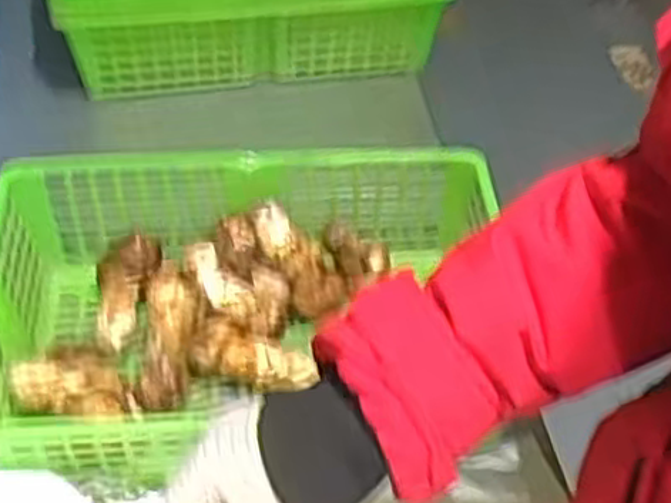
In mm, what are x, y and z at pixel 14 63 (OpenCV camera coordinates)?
(-306, -181, 965)

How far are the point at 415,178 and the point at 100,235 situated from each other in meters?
0.235

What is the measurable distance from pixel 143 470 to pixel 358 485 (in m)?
0.218

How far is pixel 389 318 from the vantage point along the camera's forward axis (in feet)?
1.506

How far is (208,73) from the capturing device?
2.824 feet

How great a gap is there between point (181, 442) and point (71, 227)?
0.219 meters

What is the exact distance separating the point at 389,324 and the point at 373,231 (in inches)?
12.25

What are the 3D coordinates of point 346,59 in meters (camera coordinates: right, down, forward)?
(0.010, -0.169, 0.869)

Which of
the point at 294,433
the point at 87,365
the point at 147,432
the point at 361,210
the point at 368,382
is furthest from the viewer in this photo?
the point at 361,210

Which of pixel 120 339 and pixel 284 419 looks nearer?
pixel 284 419

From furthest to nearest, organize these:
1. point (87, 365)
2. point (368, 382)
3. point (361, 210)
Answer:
1. point (361, 210)
2. point (87, 365)
3. point (368, 382)

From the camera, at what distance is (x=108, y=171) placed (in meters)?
0.696

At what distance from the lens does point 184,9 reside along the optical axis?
0.793 metres

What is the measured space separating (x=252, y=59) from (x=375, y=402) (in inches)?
18.88

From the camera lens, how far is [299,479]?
1.545ft

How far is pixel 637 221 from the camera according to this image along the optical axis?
0.426 metres

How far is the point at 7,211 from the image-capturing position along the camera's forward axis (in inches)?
27.89

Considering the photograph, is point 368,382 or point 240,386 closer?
point 368,382

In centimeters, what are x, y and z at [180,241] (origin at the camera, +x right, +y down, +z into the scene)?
(-11.5, -0.8, 74.4)

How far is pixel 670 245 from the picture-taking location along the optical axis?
1.420ft

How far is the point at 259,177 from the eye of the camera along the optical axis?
70.3 cm

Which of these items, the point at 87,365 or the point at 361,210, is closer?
the point at 87,365

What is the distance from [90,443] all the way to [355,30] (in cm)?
41.9
